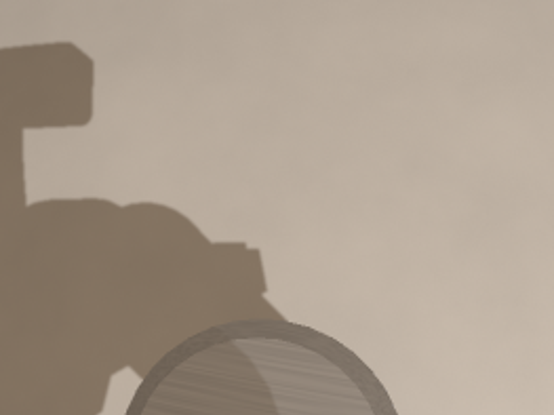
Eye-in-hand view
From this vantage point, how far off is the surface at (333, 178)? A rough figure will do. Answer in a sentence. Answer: The camera sees the surface at (333, 178) at a depth of 0.26m.
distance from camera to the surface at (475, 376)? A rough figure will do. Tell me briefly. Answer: The surface at (475, 376) is at a depth of 0.23m.
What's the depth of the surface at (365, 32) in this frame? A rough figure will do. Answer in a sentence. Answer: The image puts the surface at (365, 32) at a depth of 0.28m.
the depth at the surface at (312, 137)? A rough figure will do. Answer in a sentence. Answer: The camera sees the surface at (312, 137) at a depth of 0.27m.
